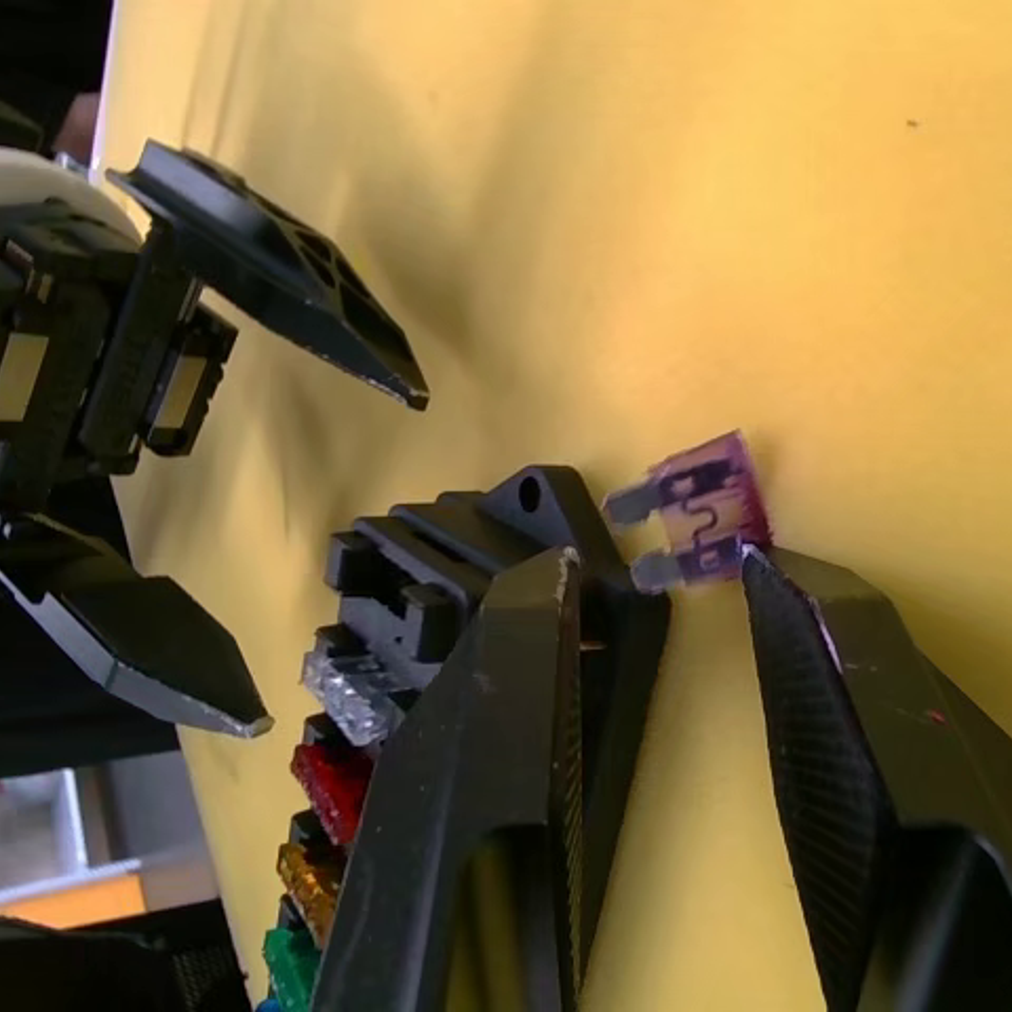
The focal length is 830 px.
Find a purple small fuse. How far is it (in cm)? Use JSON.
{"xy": [701, 490], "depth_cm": 10.4}
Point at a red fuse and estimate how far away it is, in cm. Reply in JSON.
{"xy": [334, 774], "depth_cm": 13.0}
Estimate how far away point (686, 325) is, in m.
0.12
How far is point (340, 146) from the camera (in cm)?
20.1
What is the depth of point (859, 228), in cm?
9.5
